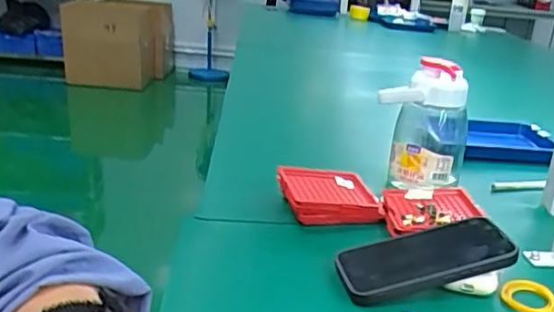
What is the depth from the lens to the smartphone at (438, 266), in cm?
57.0
